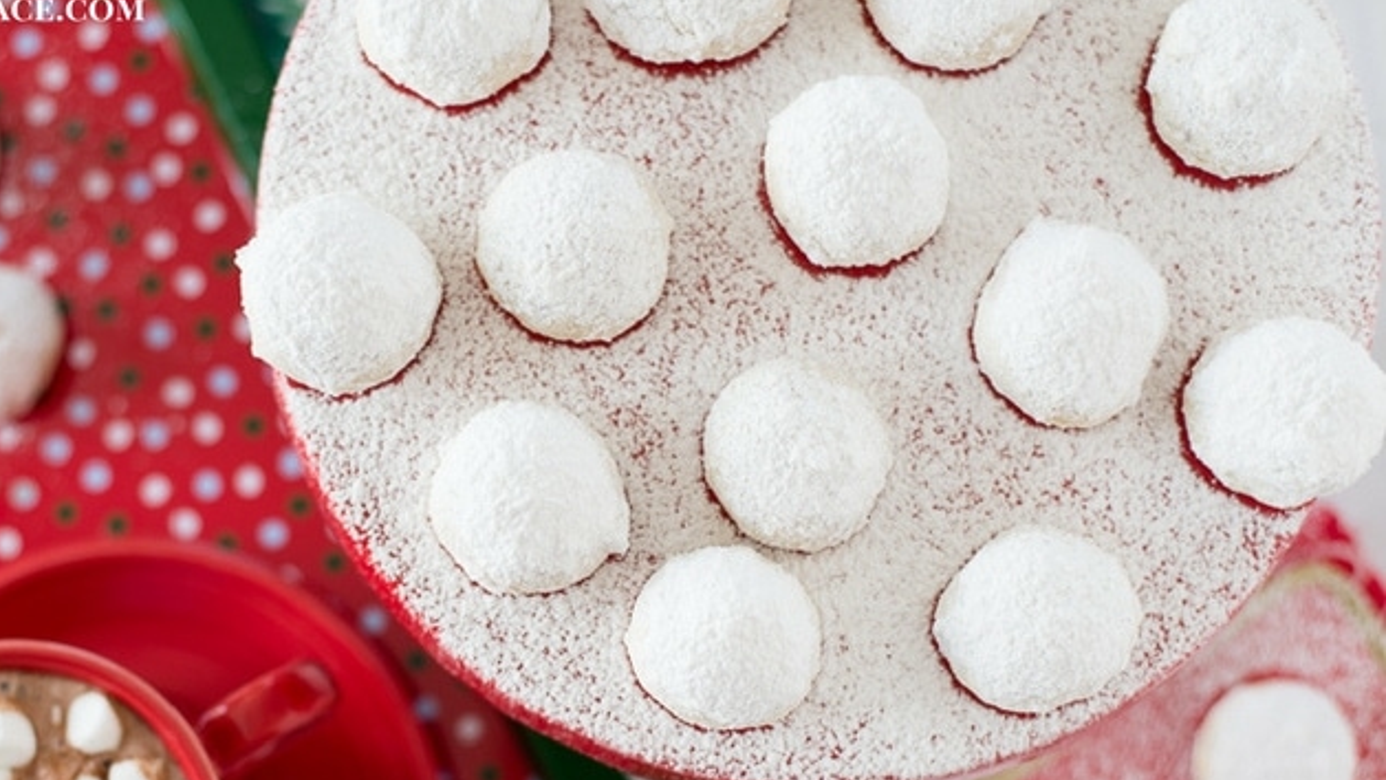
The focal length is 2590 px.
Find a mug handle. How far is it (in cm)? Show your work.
Location: (265, 715)
Edge pixels: (206, 750), (329, 673)
Apparent span = √((329 − 206)² + (750 − 673)²) = 145 px
Real span ≈ 2.9 cm
Depth = focal length × real span / apparent span = 2590 × 2.9 / 145 = 51.8 cm
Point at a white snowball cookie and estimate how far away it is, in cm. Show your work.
Location: (1069, 322)
Edge pixels: (1054, 424), (1085, 225)
Apparent span = √((1085 − 1054)² + (424 − 225)²) = 201 px
Real span ≈ 3.6 cm
Depth = focal length × real span / apparent span = 2590 × 3.6 / 201 = 46.4 cm
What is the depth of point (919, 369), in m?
0.472
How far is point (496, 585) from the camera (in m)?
0.463
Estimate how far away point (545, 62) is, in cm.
47.5
